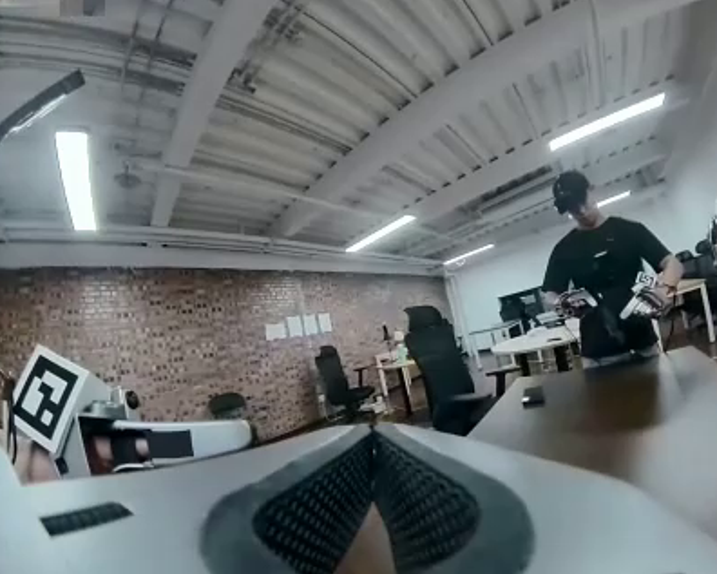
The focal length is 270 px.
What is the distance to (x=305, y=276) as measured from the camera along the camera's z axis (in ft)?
14.565

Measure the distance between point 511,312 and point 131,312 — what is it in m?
6.585

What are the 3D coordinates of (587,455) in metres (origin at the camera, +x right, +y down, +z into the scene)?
(0.498, 0.369, 0.427)

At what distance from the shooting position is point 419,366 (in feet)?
5.103

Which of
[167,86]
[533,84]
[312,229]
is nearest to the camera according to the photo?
[167,86]

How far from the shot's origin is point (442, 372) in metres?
1.593

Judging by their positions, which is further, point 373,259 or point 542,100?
point 373,259

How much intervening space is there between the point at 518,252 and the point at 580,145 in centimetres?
261.7

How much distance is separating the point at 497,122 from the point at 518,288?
12.438 feet

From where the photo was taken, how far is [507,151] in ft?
9.987

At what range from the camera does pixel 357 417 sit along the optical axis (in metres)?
3.679

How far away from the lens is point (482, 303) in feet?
18.972

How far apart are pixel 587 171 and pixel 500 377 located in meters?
4.273

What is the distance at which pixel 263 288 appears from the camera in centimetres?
385.3

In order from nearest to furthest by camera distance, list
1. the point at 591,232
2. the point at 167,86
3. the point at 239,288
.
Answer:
the point at 591,232 → the point at 167,86 → the point at 239,288

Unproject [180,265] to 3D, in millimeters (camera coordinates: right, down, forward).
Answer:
(-2227, -275, 3077)

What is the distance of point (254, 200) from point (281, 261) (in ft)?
3.785

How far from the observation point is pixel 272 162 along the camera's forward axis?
8.607 feet

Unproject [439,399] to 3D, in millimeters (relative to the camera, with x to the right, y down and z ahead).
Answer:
(457, 642, 1447)

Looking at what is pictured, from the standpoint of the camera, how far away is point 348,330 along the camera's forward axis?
4736 mm

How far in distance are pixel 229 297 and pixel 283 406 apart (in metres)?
1.656

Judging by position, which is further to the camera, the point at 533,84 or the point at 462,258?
the point at 462,258

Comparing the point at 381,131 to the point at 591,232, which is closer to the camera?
the point at 591,232
